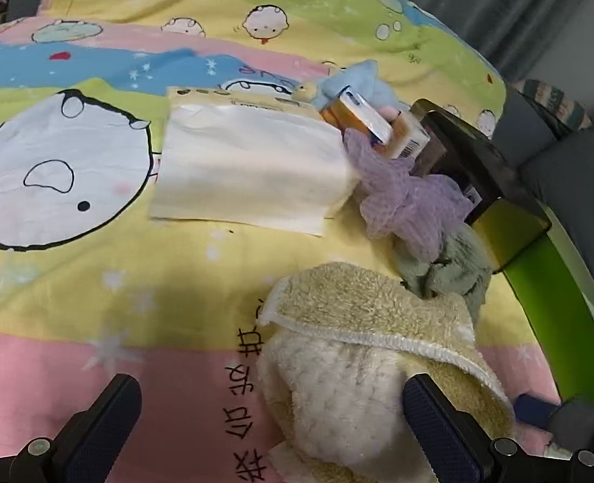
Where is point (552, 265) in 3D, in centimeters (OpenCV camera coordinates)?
(27.2, 1.5, 27.7)

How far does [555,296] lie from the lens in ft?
0.889

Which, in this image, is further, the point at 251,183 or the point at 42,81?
the point at 42,81

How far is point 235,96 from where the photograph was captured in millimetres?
212

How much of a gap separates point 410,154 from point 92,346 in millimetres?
284

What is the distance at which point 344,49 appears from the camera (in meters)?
0.533

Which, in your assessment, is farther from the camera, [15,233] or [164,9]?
[164,9]

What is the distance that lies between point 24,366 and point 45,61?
12.66 inches

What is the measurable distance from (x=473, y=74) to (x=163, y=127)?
687mm

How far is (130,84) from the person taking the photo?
266mm

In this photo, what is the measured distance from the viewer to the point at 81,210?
16.7 cm

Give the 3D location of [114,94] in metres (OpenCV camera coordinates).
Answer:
(-0.159, -0.137, 0.245)

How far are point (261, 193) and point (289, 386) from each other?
11.4 centimetres

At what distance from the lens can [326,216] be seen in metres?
0.239

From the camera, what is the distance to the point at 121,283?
0.151m

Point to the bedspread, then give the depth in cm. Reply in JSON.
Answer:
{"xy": [6, 290], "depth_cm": 11.7}

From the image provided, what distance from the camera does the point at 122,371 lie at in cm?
12.4
